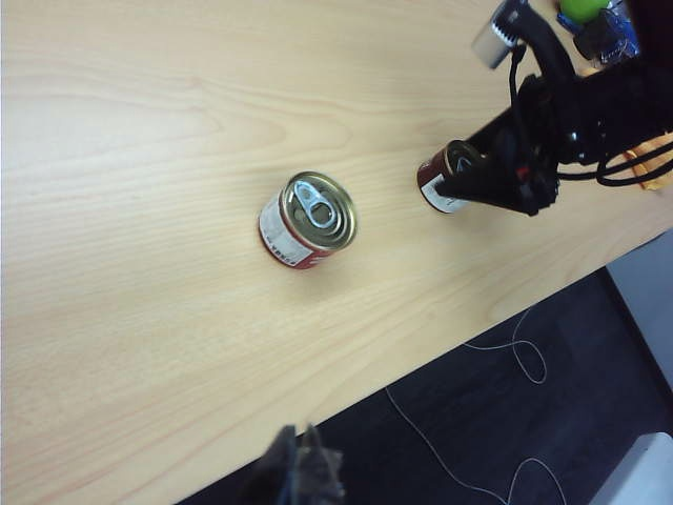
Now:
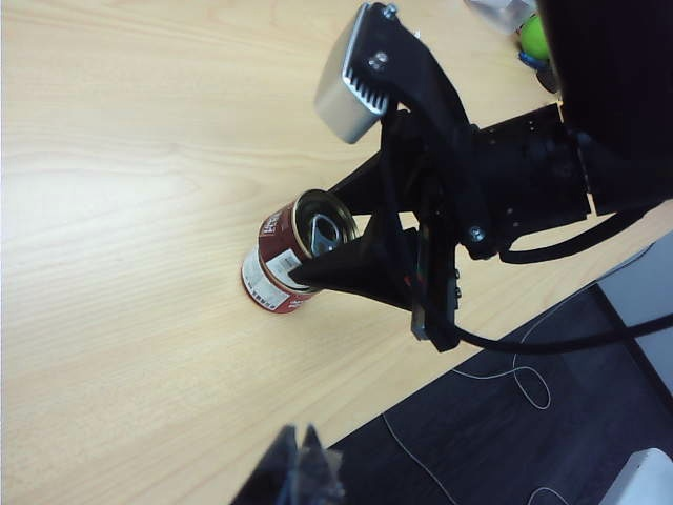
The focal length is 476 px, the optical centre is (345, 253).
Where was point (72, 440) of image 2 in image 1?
[83, 384]
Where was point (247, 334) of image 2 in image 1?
[267, 287]
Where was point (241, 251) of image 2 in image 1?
[263, 201]
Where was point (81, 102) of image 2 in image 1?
[100, 24]
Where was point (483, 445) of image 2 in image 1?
[476, 413]
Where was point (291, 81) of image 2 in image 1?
[323, 21]
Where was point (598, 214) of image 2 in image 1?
moved
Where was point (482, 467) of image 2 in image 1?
[474, 434]
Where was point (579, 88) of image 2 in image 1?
moved
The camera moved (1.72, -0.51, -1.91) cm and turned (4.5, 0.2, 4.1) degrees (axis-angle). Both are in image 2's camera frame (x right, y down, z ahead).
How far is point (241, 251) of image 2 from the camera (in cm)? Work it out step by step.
Same point in image 1: (263, 201)
Lens distortion: small
Corrected for the turn = (263, 201) rotated by (-4.5, -0.2, -4.1) degrees = (260, 245)
Disparity in x = 260 − 241 = 19 px
Pixels from centre = 260 − 345 = -85 px
Depth = (focal length × move right − pixels from centre × move ahead) ÷ disparity = (476 × 1.72 − (-85) × (-1.91)) ÷ 19 = (818.72 − 162.35) ÷ 19 = 656.37 ÷ 19 = 34.5 cm
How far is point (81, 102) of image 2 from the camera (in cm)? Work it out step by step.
Same point in image 1: (100, 24)
Lens distortion: small
Corrected for the turn = (100, 24) rotated by (-4.5, -0.2, -4.1) degrees = (92, 85)
Disparity in y = 85 − 102 = -17 px
Pixels from centre = 85 − 253 = -168 px
Depth = (focal length × move down − pixels from centre × move ahead) ÷ disparity = (476 × (-0.51) − (-168) × (-1.91)) ÷ (-17) = (-242.76 − 320.88) ÷ (-17) = -563.64 ÷ (-17) = 33.2 cm
